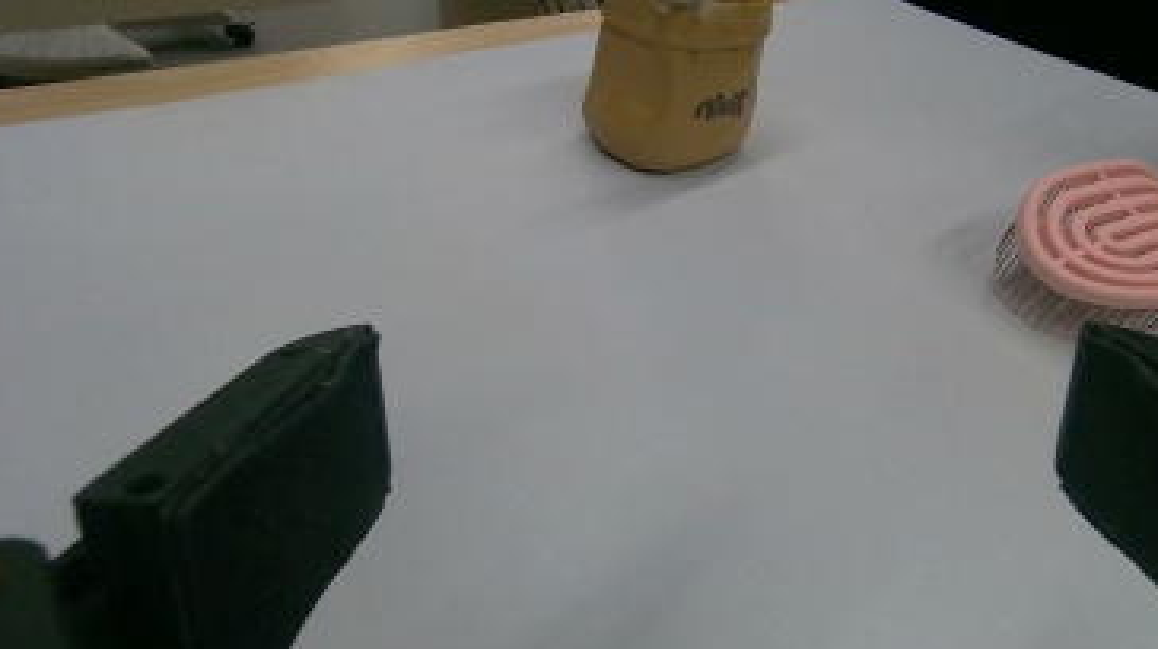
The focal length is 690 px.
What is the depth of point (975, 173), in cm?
37.5
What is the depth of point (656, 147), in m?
0.32
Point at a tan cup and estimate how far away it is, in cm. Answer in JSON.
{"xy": [669, 97], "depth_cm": 30.4}
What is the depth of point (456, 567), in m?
0.17
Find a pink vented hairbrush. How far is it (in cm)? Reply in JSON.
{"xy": [1118, 256], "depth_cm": 26.5}
